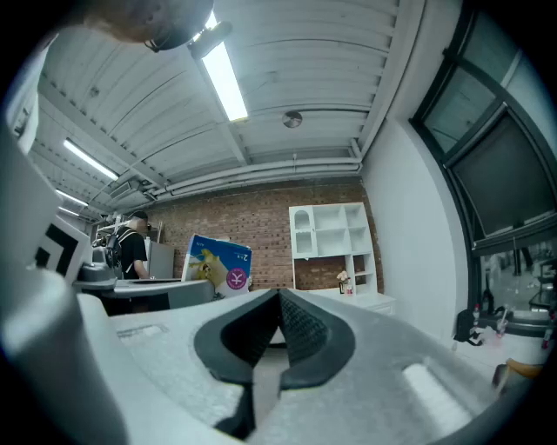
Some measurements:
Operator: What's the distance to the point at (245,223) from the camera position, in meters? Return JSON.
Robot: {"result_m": 2.12}
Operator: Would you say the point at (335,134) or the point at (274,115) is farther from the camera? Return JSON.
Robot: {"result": "point at (335,134)"}
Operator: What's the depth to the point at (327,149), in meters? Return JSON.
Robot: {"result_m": 2.05}
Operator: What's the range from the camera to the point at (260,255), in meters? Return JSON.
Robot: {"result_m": 1.94}
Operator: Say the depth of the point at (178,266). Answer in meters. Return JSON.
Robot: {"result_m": 2.03}
